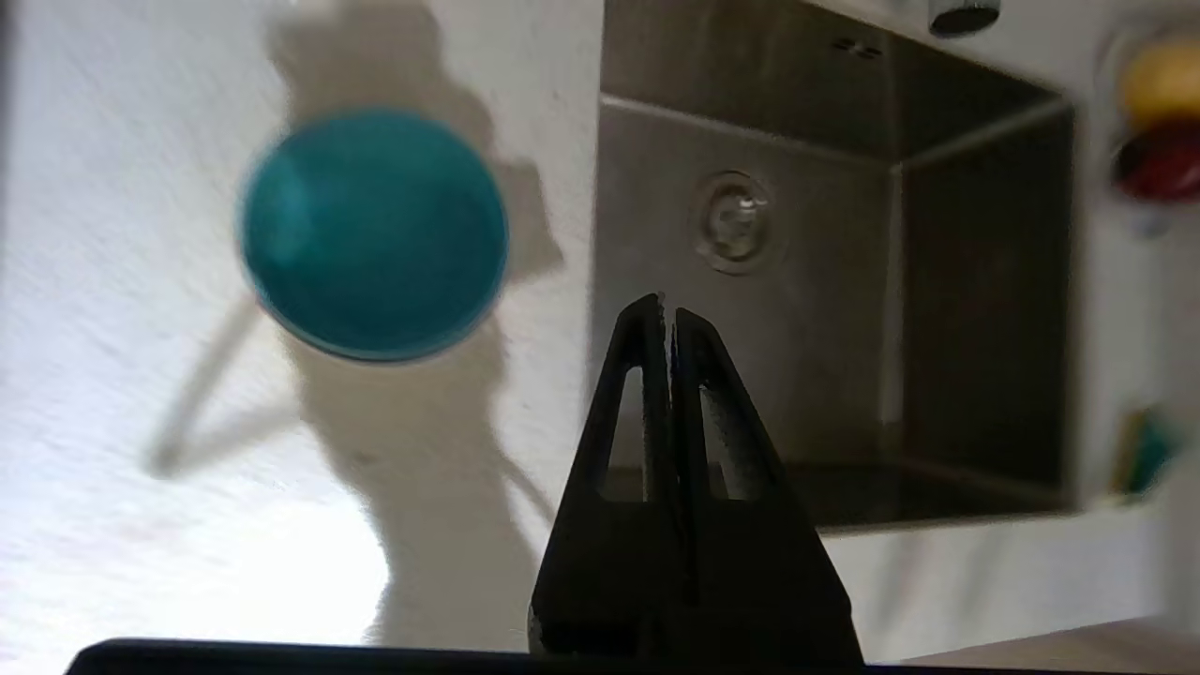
Would the light blue bowl go between two walls 21cm apart? Reply YES or NO.
YES
